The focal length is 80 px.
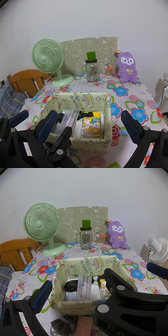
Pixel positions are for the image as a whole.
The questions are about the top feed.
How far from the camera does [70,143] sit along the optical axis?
0.077 meters

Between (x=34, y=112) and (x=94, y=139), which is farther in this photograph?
(x=34, y=112)

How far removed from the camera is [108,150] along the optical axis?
156 mm

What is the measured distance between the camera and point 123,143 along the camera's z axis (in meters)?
0.162

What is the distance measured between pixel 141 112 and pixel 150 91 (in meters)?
0.559

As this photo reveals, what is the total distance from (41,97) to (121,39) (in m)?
0.659

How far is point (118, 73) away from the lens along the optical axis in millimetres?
476

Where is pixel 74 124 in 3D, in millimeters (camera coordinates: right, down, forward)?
(-30, 117, 211)

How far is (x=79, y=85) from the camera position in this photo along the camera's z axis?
497mm

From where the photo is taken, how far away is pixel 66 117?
22.3 centimetres

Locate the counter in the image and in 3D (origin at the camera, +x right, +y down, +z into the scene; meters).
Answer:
(132,93), at (0.247, 0.045, 0.353)

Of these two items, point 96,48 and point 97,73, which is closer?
point 97,73

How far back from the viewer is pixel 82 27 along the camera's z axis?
1.509 feet

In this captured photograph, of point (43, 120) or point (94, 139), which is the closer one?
point (43, 120)

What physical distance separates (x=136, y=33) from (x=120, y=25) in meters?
0.132

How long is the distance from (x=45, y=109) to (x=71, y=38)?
20.17 inches

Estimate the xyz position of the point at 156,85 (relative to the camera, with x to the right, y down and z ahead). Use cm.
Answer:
(70.7, 0.1, 54.0)

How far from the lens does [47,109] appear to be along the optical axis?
223mm
